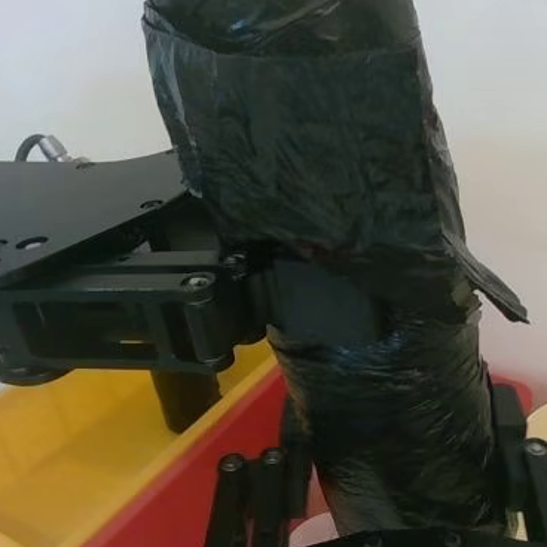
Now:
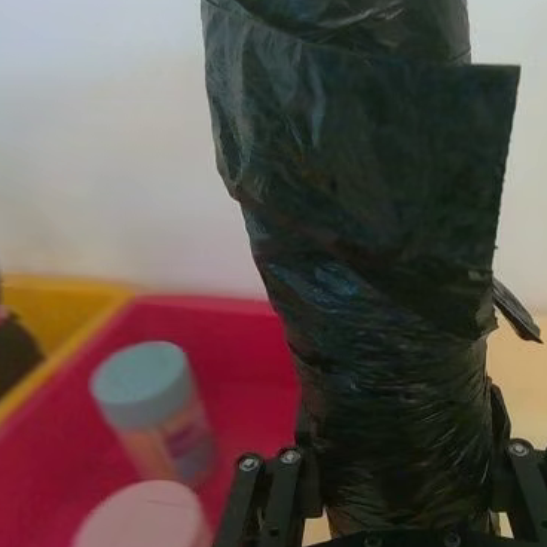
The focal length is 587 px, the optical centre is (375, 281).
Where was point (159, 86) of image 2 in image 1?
hidden
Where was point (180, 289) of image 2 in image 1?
hidden
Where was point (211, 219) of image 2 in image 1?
hidden
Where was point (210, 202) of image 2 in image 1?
hidden
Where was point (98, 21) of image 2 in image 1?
hidden
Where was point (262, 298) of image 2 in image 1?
hidden
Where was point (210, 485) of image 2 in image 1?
hidden
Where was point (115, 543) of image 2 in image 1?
out of view
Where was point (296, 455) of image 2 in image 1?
on the gripper
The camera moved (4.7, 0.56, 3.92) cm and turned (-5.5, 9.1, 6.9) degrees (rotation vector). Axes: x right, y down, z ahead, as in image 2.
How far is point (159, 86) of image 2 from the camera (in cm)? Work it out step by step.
Match in image 1: hidden, so can't triangulate
Depth by eye: about 33.6 cm
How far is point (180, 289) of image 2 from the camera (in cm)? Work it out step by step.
Match in image 1: hidden, so can't triangulate
Depth by eye: about 42.7 cm
